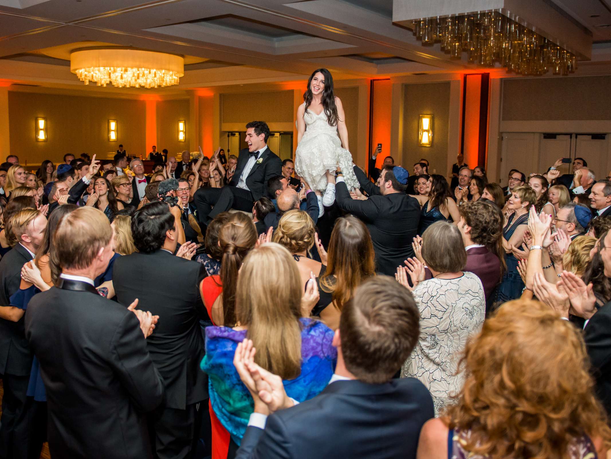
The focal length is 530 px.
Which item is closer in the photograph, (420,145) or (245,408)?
(245,408)

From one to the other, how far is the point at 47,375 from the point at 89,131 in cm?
1917

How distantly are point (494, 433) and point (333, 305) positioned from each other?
51.4 inches

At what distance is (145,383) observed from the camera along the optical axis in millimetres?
1893

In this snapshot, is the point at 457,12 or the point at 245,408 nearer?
the point at 245,408

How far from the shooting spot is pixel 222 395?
187 centimetres

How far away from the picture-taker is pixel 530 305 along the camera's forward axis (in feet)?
4.35

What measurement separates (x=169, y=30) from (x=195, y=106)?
34.4 ft

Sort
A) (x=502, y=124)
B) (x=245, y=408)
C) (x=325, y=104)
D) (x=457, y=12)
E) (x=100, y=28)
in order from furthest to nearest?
1. (x=502, y=124)
2. (x=100, y=28)
3. (x=457, y=12)
4. (x=325, y=104)
5. (x=245, y=408)

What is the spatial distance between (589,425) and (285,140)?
637 inches

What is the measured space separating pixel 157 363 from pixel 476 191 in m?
4.93

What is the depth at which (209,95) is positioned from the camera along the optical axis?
18205mm

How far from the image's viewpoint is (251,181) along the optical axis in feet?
18.0

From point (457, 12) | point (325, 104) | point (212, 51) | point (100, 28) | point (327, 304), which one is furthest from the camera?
point (212, 51)

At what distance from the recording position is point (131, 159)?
17.0m

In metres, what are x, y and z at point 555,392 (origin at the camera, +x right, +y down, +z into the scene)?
(0.55, 0.36, 1.19)

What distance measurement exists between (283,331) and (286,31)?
862 cm

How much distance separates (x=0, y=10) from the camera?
636 centimetres

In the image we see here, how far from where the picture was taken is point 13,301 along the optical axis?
2.65 metres

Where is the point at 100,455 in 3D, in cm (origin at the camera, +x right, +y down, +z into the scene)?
(-74, 81, 191)

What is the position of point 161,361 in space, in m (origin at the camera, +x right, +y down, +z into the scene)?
(-0.69, 0.63, 2.54)

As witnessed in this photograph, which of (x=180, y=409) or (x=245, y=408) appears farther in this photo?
(x=180, y=409)

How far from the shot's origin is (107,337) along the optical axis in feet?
5.90
